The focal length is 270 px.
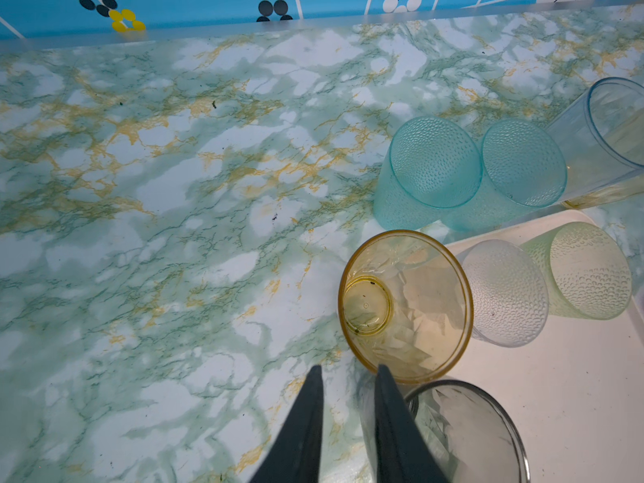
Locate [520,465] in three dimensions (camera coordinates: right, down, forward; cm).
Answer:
(10.8, 11.4, 14.5)

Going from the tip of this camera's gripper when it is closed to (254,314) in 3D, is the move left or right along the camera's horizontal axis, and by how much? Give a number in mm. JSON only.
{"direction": "left", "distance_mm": 76}

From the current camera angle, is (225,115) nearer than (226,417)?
No

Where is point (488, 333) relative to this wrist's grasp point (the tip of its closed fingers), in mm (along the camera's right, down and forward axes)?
(114, 18, 95)

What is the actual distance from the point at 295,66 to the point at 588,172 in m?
0.349

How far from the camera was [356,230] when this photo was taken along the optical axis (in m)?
0.313

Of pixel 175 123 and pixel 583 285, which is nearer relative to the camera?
pixel 583 285

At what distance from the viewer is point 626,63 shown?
0.389 metres

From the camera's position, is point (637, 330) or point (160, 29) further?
point (160, 29)

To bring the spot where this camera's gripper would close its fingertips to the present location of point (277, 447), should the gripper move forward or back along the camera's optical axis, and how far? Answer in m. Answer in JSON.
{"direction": "back", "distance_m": 0.032}

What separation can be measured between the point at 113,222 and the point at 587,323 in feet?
1.767

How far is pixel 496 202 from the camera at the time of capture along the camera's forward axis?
0.215 m

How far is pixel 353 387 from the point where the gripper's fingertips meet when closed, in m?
0.204

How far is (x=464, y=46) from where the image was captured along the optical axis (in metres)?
0.379

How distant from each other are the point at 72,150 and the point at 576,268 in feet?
1.665

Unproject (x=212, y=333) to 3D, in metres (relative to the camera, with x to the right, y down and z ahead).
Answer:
(-0.105, 0.083, 0.285)

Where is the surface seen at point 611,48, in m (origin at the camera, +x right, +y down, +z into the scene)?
(0.495, -0.308, 0.396)

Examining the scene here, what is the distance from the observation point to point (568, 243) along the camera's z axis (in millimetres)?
209

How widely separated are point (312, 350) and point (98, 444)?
0.193m

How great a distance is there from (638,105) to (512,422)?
284 millimetres

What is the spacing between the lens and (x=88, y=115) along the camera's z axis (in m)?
0.329

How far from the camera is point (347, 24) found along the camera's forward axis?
1.246 feet

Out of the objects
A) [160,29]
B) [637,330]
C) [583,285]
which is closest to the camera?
[583,285]

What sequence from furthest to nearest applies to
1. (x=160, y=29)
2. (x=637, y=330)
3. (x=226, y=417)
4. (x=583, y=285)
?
(x=160, y=29), (x=637, y=330), (x=226, y=417), (x=583, y=285)

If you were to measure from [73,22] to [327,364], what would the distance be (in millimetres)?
503

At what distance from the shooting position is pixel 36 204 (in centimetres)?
30.5

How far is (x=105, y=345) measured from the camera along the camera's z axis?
0.280 metres
